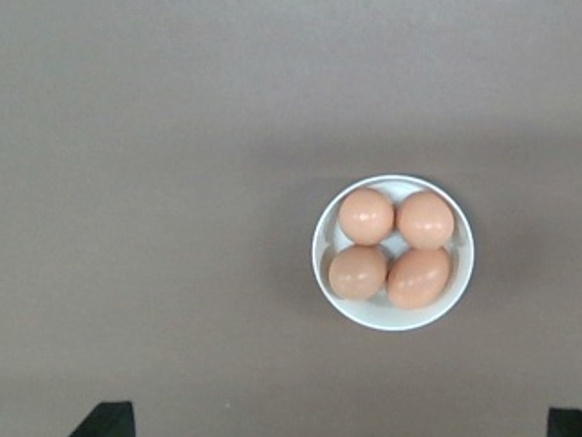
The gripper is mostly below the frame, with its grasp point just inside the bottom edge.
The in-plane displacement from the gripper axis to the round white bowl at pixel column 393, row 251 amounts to 14 mm to the right and 47 mm down.
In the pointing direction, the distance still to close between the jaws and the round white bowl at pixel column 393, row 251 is 365 mm.
